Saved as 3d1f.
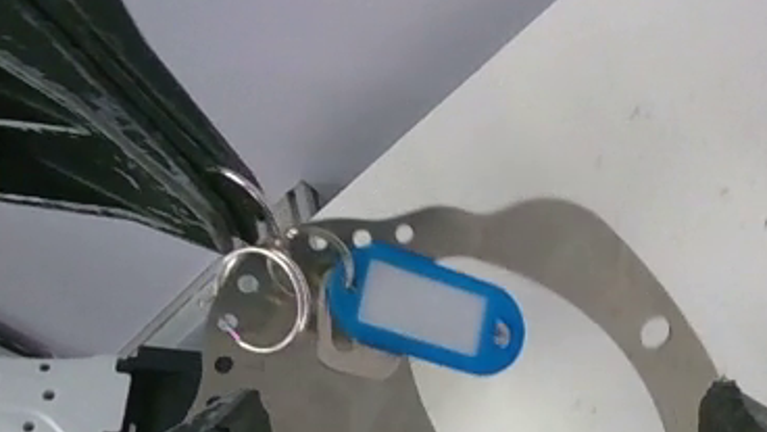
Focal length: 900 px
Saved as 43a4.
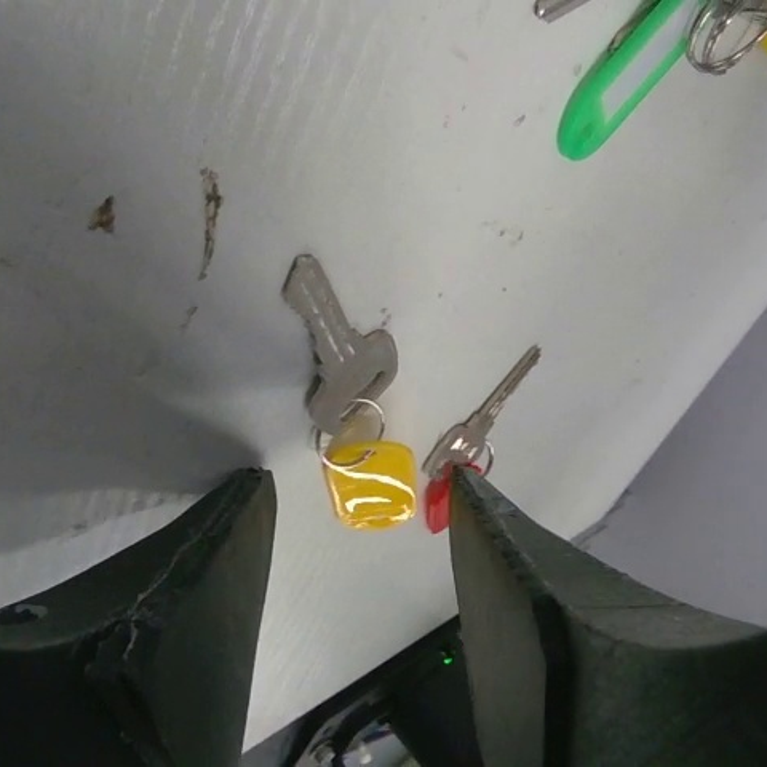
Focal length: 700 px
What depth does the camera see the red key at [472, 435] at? Around 8.8 inches.
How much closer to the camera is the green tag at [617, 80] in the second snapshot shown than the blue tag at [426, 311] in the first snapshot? 2.6 inches.
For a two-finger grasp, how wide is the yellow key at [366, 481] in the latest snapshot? Around 0.9 inches.
